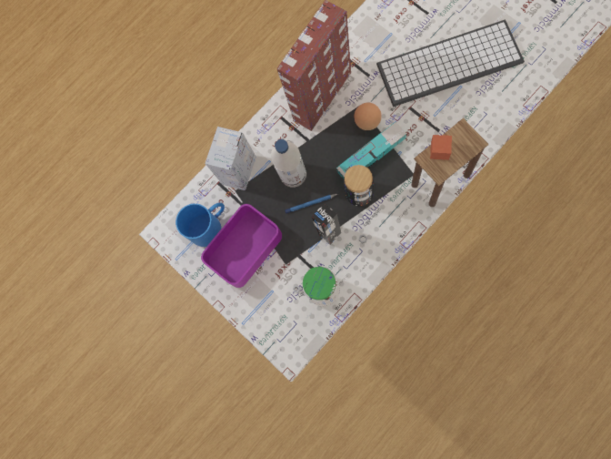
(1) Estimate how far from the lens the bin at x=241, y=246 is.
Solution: Roughly 4.8 feet.
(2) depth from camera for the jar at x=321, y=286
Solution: Roughly 4.3 feet.
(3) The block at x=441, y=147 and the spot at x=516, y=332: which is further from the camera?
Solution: The spot at x=516, y=332.
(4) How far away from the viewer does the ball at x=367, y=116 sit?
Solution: Roughly 4.7 feet.
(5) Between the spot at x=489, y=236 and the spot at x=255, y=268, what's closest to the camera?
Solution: The spot at x=255, y=268.
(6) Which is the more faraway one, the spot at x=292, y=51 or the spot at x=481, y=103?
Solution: The spot at x=481, y=103.
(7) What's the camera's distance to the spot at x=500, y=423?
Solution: Roughly 7.2 feet.
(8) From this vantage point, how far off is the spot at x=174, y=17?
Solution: Roughly 9.0 feet.
